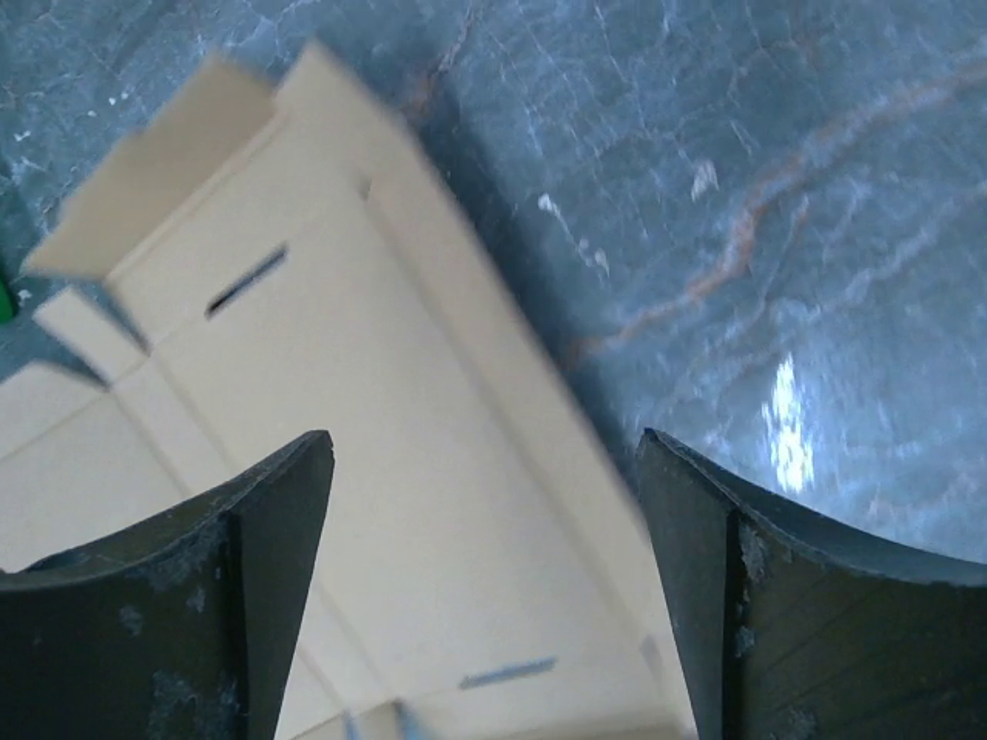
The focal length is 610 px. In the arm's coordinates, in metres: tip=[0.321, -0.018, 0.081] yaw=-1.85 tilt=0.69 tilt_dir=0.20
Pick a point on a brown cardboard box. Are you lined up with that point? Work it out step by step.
Brown cardboard box: at (485, 551)
Going straight down, the gripper lands at: (550, 372)
Gap right in the image ≈ -0.025 m
Gap up in the image ≈ -0.078 m
Image right, in the arm's axes = (cos(yaw), sin(yaw)) = (cos(-1.85), sin(-1.85)) = (-0.276, -0.961)
Image up, in the arm's axes = (-sin(yaw), cos(yaw)) = (0.961, -0.276)
Move = gap right × image right + gap up × image up = -0.025 × (-0.276, -0.961) + (-0.078) × (0.961, -0.276) = (-0.068, 0.046) m
Goal = tip + move = (0.321, -0.018) + (-0.068, 0.046) = (0.253, 0.028) m
Distance to move = √((-0.068)² + 0.046²) = 0.082 m
Lined up (within 0.02 m)? 0.082 ≥ 0.02, so no
